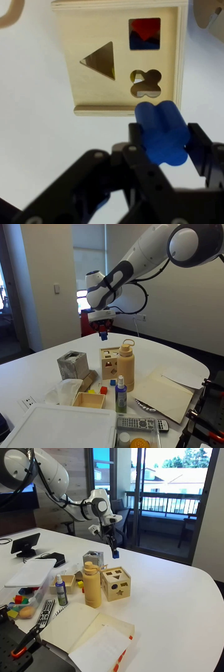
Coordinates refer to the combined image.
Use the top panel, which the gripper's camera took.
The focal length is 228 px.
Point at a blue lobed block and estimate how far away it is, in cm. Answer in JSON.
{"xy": [166, 134], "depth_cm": 15.0}
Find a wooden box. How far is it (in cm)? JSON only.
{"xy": [122, 57], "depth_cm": 26.0}
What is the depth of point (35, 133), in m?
0.509
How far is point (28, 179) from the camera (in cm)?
59.6
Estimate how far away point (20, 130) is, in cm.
50.9
